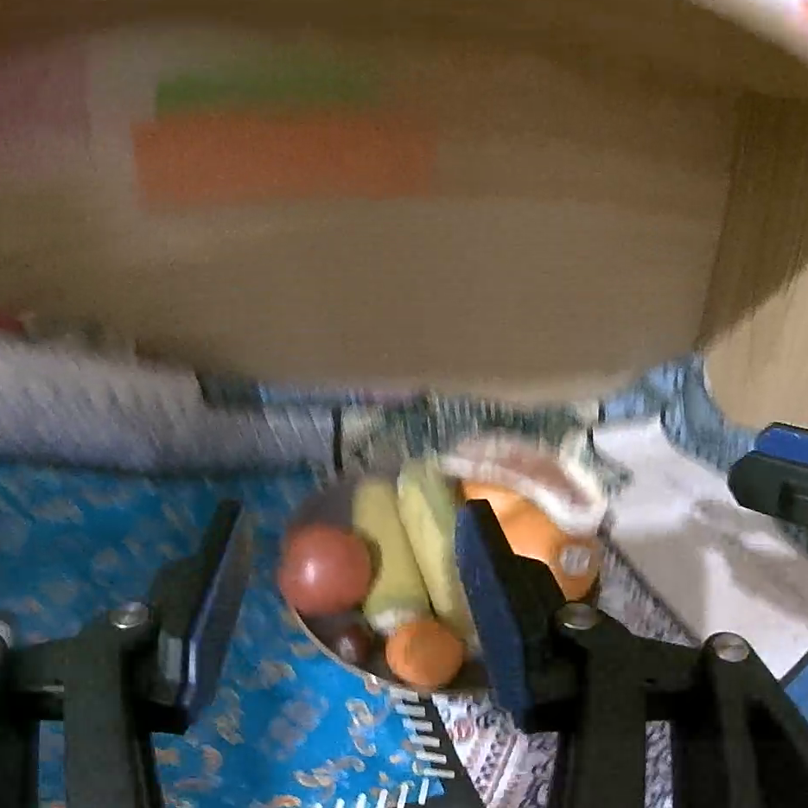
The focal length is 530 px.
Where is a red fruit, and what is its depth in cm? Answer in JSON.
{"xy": [323, 575], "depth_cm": 24.4}
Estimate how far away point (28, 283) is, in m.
0.33
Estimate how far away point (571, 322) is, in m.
0.46
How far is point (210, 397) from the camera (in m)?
0.34
